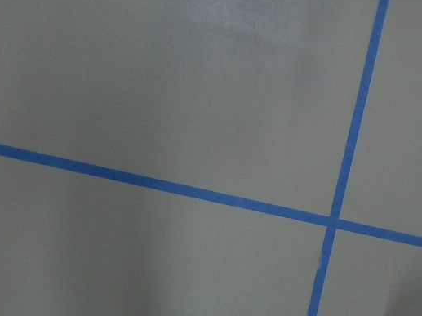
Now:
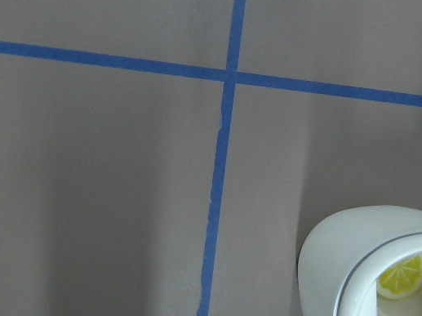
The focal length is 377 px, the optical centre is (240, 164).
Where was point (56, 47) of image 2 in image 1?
[189, 186]
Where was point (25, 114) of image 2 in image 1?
[155, 242]
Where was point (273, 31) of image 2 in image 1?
[372, 188]
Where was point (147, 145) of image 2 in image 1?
[256, 277]
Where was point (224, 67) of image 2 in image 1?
[328, 214]
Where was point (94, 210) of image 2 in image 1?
out of view
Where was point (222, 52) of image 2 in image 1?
[329, 202]
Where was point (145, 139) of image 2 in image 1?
[255, 271]
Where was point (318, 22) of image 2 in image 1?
[410, 183]
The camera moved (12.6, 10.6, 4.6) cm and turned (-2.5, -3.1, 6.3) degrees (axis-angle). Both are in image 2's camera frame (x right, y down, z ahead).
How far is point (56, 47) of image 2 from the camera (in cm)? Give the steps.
In image 1: (189, 186)
Lens distortion: small
Corrected for the turn = (189, 186) rotated by (2.5, 3.1, -6.3) degrees = (211, 174)
Disparity in x = 211 - 56 = 155 px
Pixels from centre = 211 - 240 = -29 px
Depth = (focal length · move right - pixels from centre · move ahead) / disparity = (377 · 12.6 - (-29) · 4.6) / 155 = (4750.2 - (-133.4)) / 155 = 4883.6 / 155 = 31.5 cm
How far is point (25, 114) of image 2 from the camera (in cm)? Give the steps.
In image 1: (155, 242)
Lens distortion: small
Corrected for the turn = (155, 242) rotated by (2.5, 3.1, -6.3) degrees = (185, 232)
Disparity in x = 185 - 25 = 160 px
Pixels from centre = 185 - 240 = -55 px
Depth = (focal length · move right - pixels from centre · move ahead) / disparity = (377 · 12.6 - (-55) · 4.6) / 160 = (4750.2 - (-253)) / 160 = 5003.2 / 160 = 31.3 cm
